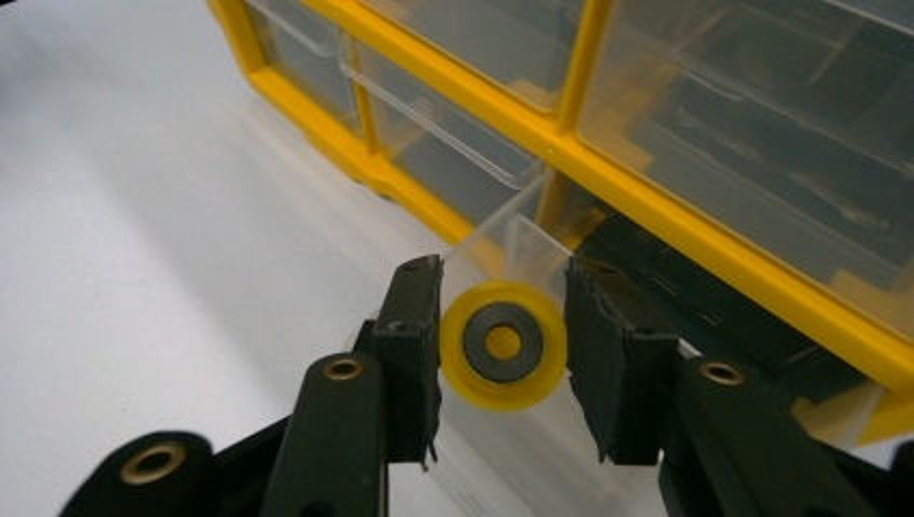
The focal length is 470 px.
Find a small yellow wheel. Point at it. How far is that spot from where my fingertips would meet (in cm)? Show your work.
Where the fingertips would meet: at (493, 285), depth ~ 11.2 cm
Small yellow wheel: at (503, 324), depth ~ 8.8 cm
Forward = object depth - fingertip depth = 8.8 - 11.2 = -2.4 cm
Right of the fingertips ~ 0.0 cm
Down from the fingertips ~ 0.6 cm
Total distance = sqrt(forward**2 + right**2 + down**2) = sqrt((-2.4)**2 + 0.0**2 + 0.6**2) = 2.5 cm
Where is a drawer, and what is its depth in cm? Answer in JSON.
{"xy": [505, 37], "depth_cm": 15.7}
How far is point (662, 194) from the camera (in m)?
0.150
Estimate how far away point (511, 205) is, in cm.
16.6
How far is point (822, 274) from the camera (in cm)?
12.8
